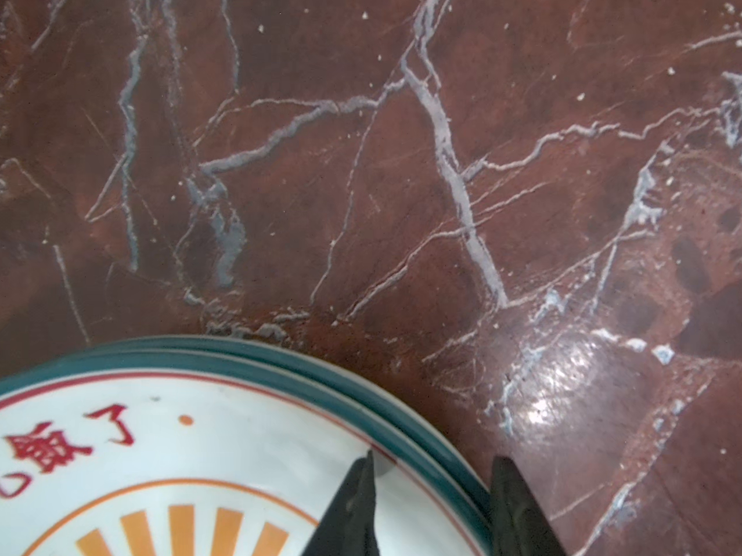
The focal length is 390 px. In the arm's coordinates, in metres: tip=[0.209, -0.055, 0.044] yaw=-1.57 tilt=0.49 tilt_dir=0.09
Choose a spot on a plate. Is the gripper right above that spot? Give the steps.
Plate: at (130, 477)
Where the gripper would land: (429, 417)
Gap right in the picture: about -0.088 m
Gap up in the picture: about -0.012 m
Picture right, in the arm's axes = (cos(yaw), sin(yaw)) = (cos(-1.57), sin(-1.57)) = (0.001, -1.000)
Picture up, in the arm's axes = (-sin(yaw), cos(yaw)) = (1.000, 0.001)
Move = gap right * picture right + gap up * picture up = -0.088 * (0.001, -1.000) + (-0.012) * (1.000, 0.001) = (-0.012, 0.088) m
Target = tip + move = (0.209, -0.055) + (-0.012, 0.088) = (0.197, 0.033) m
Distance to move = sqrt((-0.012)^2 + 0.088^2) = 0.089 m
Lined up (within 0.02 m)? 0.089 >= 0.02, so no
